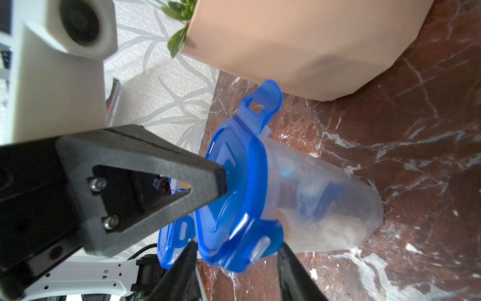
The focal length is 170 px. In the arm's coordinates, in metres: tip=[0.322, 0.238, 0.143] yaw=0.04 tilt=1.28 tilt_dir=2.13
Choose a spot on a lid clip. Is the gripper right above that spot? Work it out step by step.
Lid clip: at (260, 247)
Spot straight below the gripper: (235, 247)
Gap right in the image ≈ 0.022 m
Gap up in the image ≈ -0.001 m
Image right, in the arm's axes = (cos(yaw), sin(yaw)) = (cos(0.04), sin(0.04)) = (0.999, 0.040)
Image up, in the arm's axes = (-sin(yaw), cos(yaw)) = (-0.040, 0.999)
Move = gap right × image right + gap up × image up = 0.022 × (0.999, 0.040) + (-0.001) × (-0.040, 0.999) = (0.022, 0.000) m
Target = tip + move = (0.322, 0.238) + (0.022, 0.000) = (0.344, 0.238) m
Length of the move = √(0.022² + 0.000²) = 0.022 m
Lined up (within 0.02 m)? 0.022 ≥ 0.02, so no
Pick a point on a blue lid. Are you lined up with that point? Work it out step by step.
Blue lid: at (234, 182)
Spot straight below the gripper: (235, 247)
Gap right in the image ≈ 0.015 m
Gap up in the image ≈ 0.028 m
Image right, in the arm's axes = (cos(yaw), sin(yaw)) = (cos(0.04), sin(0.04)) = (0.999, 0.040)
Image up, in the arm's axes = (-sin(yaw), cos(yaw)) = (-0.040, 0.999)
Move = gap right × image right + gap up × image up = 0.015 × (0.999, 0.040) + 0.028 × (-0.040, 0.999) = (0.014, 0.029) m
Target = tip + move = (0.322, 0.238) + (0.014, 0.029) = (0.336, 0.267) m
Length of the move = √(0.014² + 0.029²) = 0.032 m
Lined up (within 0.02 m)? 0.032 ≥ 0.02, so no
